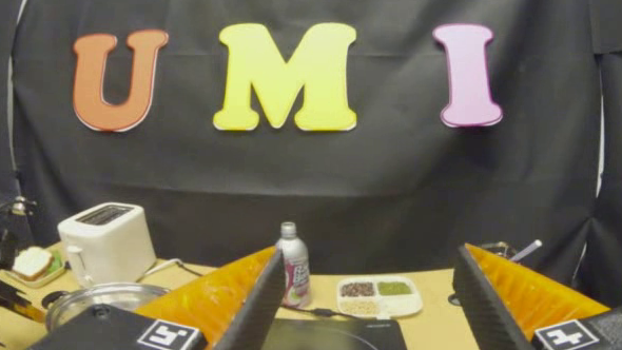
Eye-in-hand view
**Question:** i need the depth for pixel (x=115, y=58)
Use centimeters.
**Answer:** It's about 79.4 centimeters away.

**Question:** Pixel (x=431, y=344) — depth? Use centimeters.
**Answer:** Pixel (x=431, y=344) sits about 45.6 centimeters away.

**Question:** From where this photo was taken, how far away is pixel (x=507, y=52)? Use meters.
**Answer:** I'd estimate 0.711 meters.

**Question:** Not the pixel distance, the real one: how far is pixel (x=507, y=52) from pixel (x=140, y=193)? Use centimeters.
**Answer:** Estimated: 107.7 centimeters.

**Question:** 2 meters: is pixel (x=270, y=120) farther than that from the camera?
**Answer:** No

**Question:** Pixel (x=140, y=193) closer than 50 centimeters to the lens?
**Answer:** No

